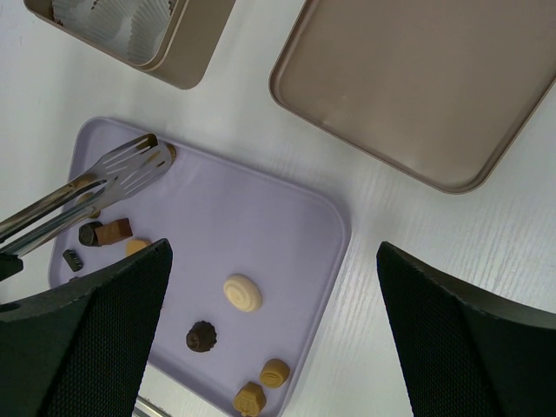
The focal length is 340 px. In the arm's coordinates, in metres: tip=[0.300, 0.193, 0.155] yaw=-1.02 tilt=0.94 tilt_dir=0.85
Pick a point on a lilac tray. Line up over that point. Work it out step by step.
Lilac tray: at (230, 219)
Going straight down, the gripper lands at: (338, 231)
Error right in the image ≈ -0.099 m
Error up in the image ≈ 0.008 m
Image right, in the arm's axes = (cos(yaw), sin(yaw)) = (cos(-1.02), sin(-1.02)) = (0.523, -0.852)
Image up, in the arm's axes = (-sin(yaw), cos(yaw)) = (0.852, 0.523)
Move = error right × image right + error up × image up = -0.099 × (0.523, -0.852) + 0.008 × (0.852, 0.523) = (-0.045, 0.089) m
Goal = tip + move = (0.300, 0.193) + (-0.045, 0.089) = (0.255, 0.282) m
Distance to move = √((-0.045)² + 0.089²) = 0.100 m
Already lined up (within 0.02 m)? 0.100 ≥ 0.02, so no
